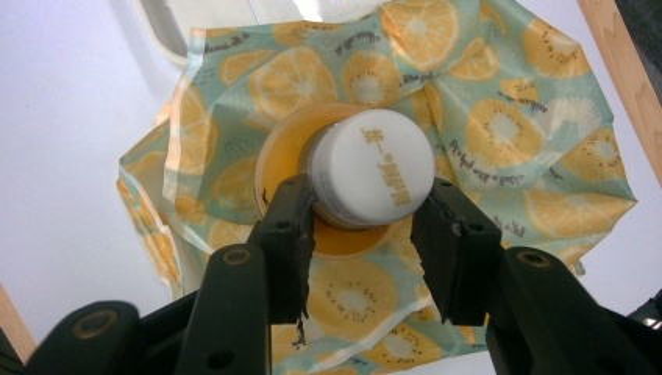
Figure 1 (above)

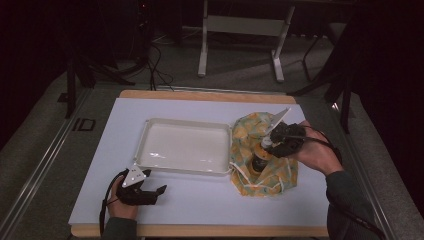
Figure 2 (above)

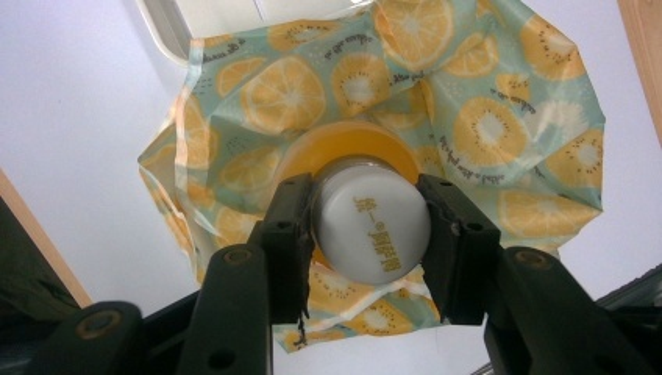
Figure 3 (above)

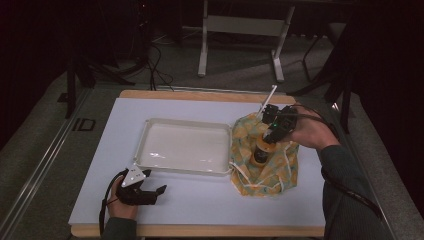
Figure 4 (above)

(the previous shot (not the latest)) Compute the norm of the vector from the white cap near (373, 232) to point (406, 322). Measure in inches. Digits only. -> 6.3
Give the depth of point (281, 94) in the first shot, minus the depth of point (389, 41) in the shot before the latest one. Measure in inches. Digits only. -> -1.8
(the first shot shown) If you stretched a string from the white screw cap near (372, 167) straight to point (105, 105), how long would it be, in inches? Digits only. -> 8.5
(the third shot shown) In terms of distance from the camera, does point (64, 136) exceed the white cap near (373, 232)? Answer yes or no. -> yes
